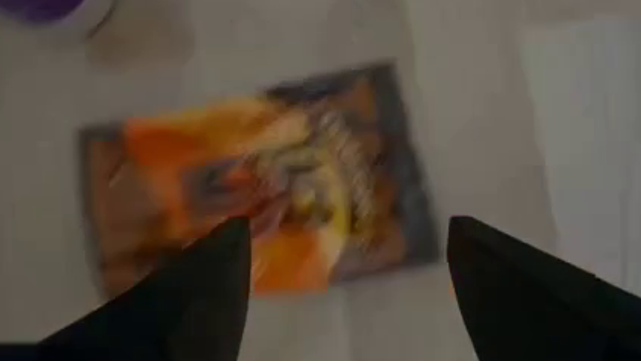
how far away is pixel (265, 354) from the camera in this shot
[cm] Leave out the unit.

19.5

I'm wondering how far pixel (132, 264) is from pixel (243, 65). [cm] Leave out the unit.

8.8

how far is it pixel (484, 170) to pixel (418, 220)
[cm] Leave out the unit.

3.4

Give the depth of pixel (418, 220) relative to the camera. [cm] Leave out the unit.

19.7

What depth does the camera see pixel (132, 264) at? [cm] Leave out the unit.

18.5

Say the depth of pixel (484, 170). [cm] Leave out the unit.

20.1

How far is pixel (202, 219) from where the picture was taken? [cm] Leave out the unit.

18.2

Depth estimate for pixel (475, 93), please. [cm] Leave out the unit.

20.1

